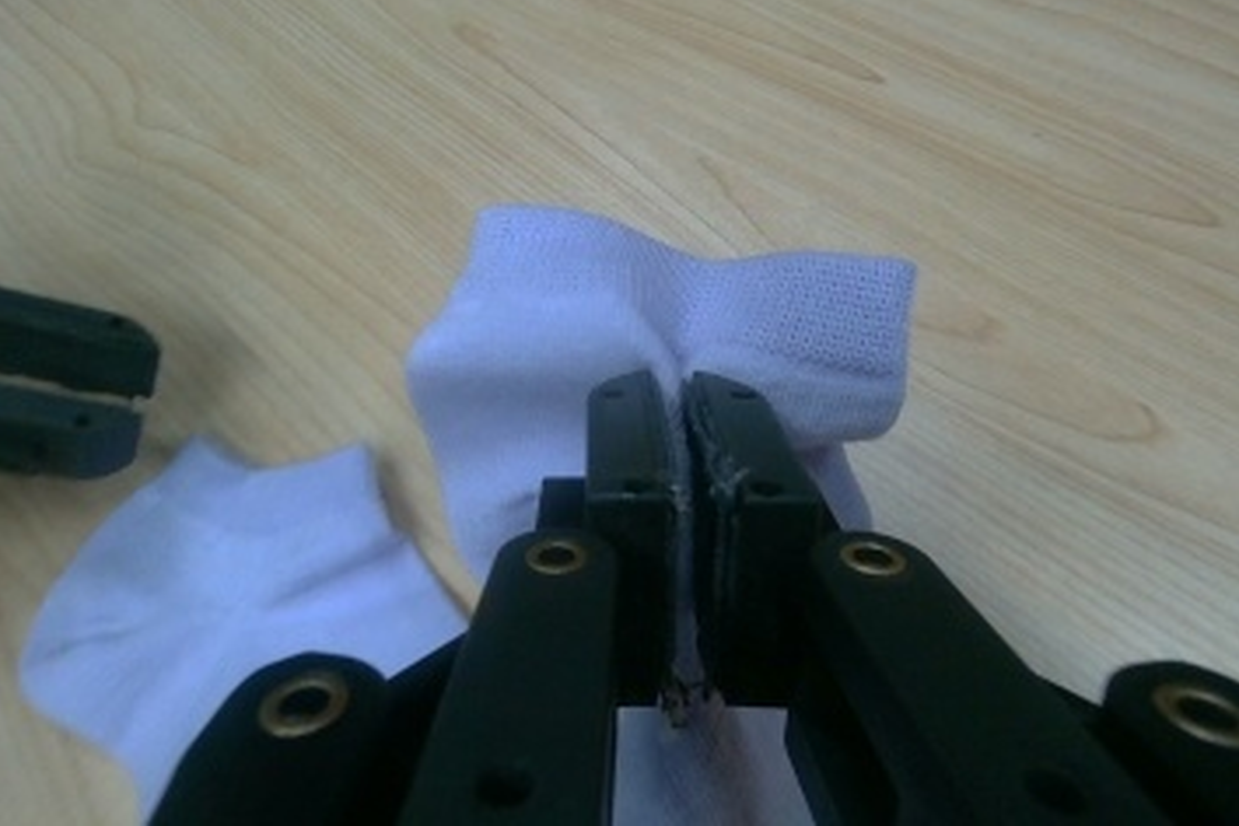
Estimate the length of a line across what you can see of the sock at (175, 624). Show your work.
True size: about 9.3 cm
Endpoints: (38, 705), (379, 506)
Size in pixels = sqrt((379 - 38)^2 + (705 - 506)^2) = 395 px
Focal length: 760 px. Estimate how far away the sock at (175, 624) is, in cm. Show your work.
Distance = focal length * true size / size in pixels = 760 * 9.3 / 395 = 17.9 cm
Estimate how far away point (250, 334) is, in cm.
23.1
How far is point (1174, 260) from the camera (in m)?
0.193
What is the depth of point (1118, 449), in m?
0.174
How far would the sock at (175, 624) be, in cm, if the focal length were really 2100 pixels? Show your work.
Distance = focal length * true size / size in pixels = 2100 * 9.3 / 395 = 49.4 cm
